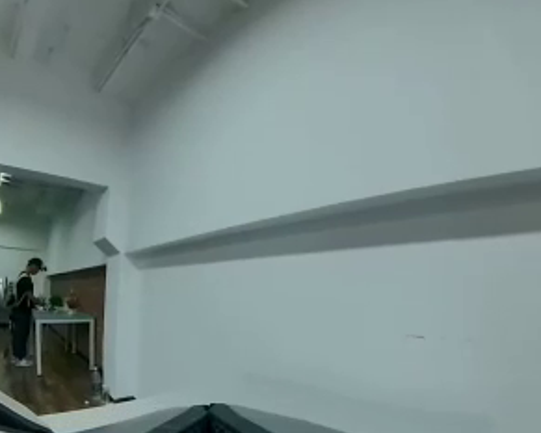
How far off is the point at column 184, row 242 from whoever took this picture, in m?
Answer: The estimated depth of the point at column 184, row 242 from the camera is 1.900 m.
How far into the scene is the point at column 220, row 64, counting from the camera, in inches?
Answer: The camera is separated from the point at column 220, row 64 by 75.3 in.
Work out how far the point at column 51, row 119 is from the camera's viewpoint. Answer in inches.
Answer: Relative to the camera, the point at column 51, row 119 sits at a depth of 84.8 in.
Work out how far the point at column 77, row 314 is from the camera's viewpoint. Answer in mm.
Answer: The range from the camera to the point at column 77, row 314 is 3086 mm.
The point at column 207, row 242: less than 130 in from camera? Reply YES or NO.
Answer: YES.
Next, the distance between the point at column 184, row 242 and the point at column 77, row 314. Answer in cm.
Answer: The point at column 184, row 242 and the point at column 77, row 314 are 261.9 cm apart.
